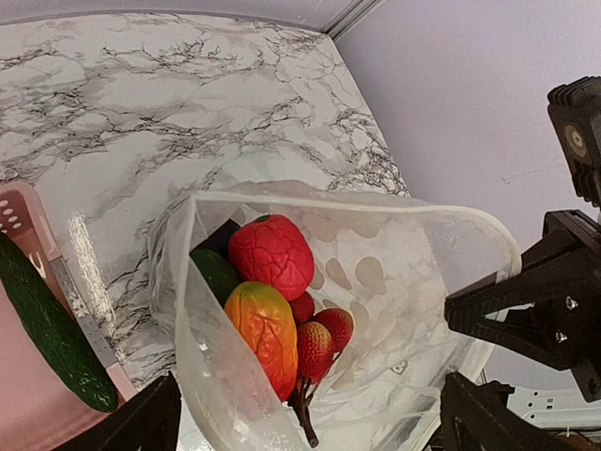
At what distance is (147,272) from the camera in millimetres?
276

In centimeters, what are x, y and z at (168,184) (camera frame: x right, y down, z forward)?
(-14.6, -5.0, 31.2)

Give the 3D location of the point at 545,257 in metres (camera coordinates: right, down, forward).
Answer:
(0.116, 0.013, 0.124)

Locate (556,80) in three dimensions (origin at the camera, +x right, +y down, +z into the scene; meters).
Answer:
(0.404, -0.245, 0.362)

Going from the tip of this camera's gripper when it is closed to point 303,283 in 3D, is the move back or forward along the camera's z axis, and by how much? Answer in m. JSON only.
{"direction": "forward", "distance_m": 0.134}

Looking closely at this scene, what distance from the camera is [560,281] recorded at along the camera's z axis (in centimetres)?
10.9

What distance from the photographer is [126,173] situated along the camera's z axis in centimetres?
28.6

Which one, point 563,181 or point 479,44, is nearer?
point 563,181

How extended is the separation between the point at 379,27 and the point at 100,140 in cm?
56.5

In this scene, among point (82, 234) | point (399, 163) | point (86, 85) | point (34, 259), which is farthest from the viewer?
point (399, 163)

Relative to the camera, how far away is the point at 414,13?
0.492 metres

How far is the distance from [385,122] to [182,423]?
614 millimetres

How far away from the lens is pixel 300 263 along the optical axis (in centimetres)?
22.5

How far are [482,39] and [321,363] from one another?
0.565 meters

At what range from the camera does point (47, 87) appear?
24.3 cm

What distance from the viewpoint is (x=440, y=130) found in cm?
53.9

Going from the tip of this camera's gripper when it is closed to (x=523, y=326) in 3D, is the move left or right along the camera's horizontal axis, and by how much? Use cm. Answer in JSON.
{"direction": "right", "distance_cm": 11.6}

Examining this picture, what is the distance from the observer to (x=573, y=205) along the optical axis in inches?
15.80

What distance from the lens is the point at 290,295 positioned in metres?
0.224

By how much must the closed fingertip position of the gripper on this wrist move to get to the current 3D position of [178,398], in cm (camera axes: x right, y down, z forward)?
(-4.5, 0.5, 0.1)

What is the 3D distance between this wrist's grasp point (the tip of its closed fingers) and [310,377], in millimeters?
130

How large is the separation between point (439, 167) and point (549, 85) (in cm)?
26.2

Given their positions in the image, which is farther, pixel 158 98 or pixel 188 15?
pixel 188 15

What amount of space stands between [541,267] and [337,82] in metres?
0.526

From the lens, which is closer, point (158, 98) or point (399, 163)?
point (158, 98)

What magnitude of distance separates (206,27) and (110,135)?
0.805 ft

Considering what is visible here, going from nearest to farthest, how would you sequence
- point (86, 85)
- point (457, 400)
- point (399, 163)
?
point (457, 400), point (86, 85), point (399, 163)
